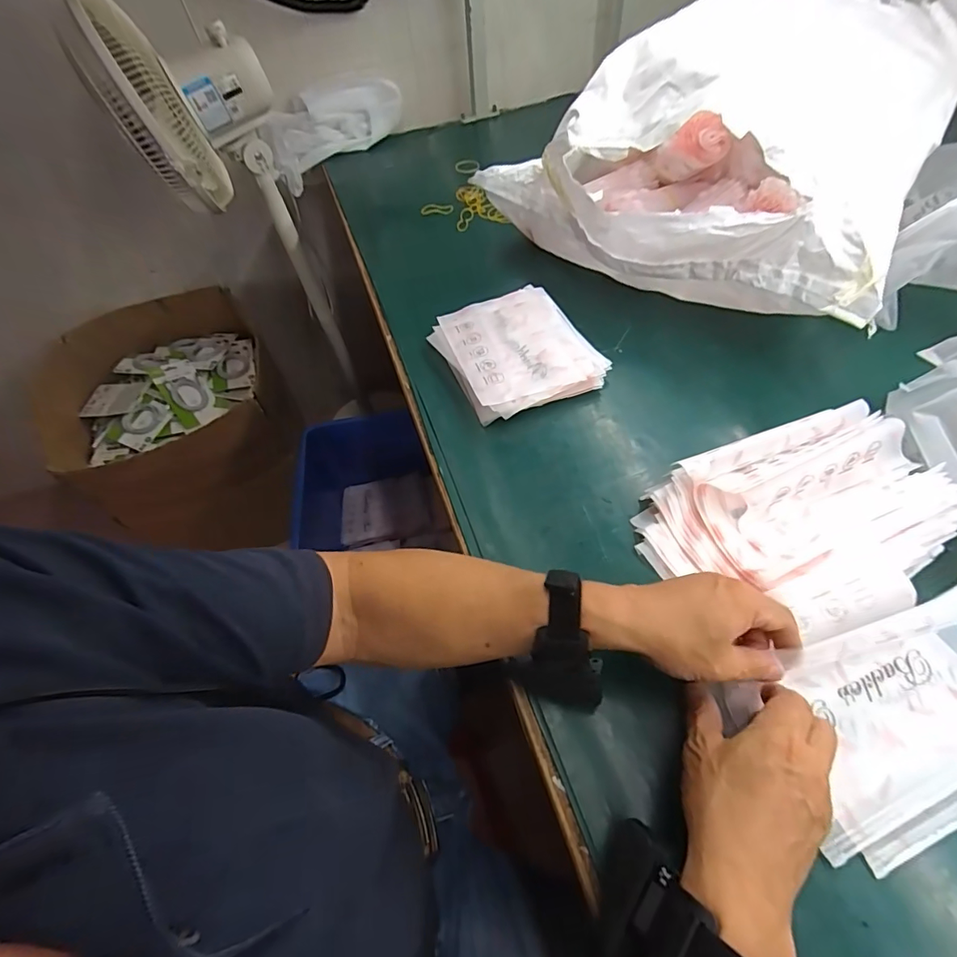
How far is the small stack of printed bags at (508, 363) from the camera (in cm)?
60.8
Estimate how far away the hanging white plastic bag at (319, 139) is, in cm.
101.3
